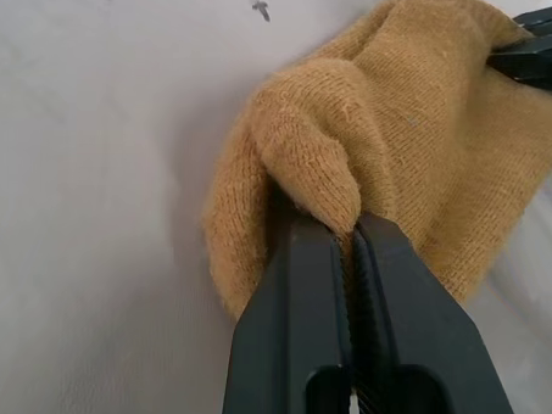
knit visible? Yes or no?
Yes.
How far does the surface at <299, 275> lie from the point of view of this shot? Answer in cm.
7.0 cm from the camera.
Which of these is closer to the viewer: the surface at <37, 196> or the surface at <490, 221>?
The nearer one is the surface at <37, 196>.
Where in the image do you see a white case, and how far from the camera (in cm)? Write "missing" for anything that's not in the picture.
missing
